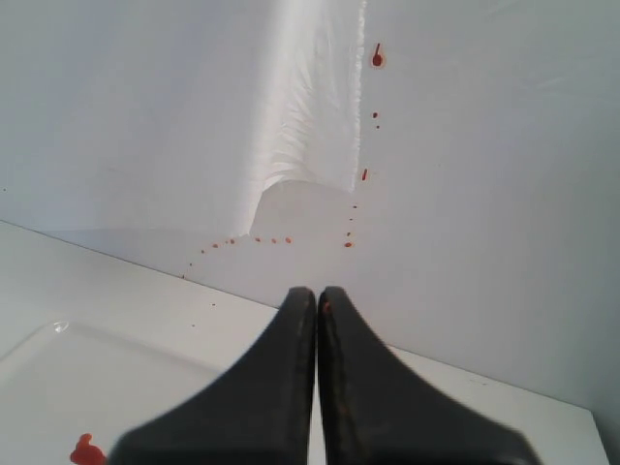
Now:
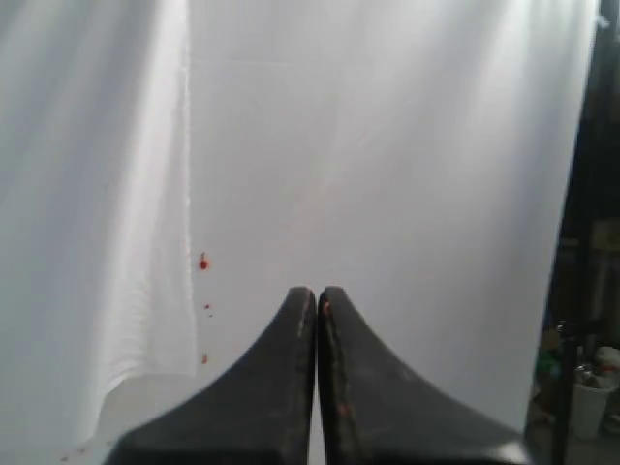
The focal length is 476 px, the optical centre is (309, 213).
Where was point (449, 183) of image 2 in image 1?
out of view
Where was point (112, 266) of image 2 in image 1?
[274, 50]
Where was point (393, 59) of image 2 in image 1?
out of view
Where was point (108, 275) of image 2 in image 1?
[269, 60]
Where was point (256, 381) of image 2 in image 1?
on the gripper
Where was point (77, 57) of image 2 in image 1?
out of view
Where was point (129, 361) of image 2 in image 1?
[283, 166]
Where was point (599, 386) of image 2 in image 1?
out of view
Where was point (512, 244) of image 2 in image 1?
out of view
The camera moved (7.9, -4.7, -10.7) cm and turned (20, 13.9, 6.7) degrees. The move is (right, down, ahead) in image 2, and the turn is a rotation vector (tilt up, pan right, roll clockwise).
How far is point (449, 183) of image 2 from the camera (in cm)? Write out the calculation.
In image 1: out of view, so can't triangulate
Depth by eye ≈ 65.5 cm
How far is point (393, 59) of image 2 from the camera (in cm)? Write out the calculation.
In image 1: out of view, so can't triangulate
Depth by eye ≈ 61.7 cm
